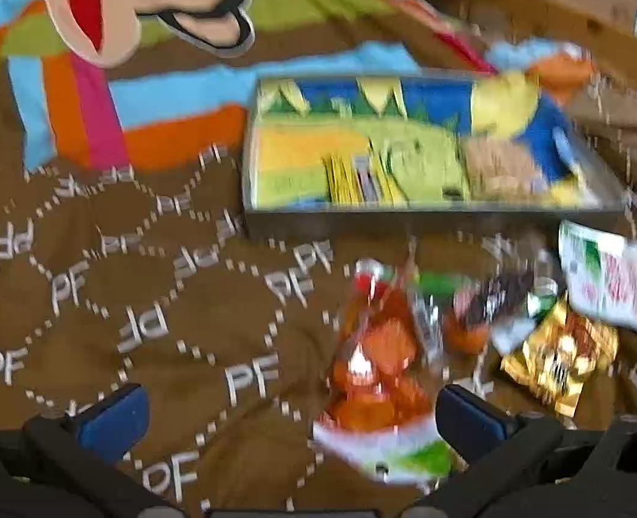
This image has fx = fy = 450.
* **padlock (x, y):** No padlock visible
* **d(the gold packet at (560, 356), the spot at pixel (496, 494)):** 24.6 centimetres
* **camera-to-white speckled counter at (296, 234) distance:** Not in this picture
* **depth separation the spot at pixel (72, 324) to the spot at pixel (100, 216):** 9.3 centimetres
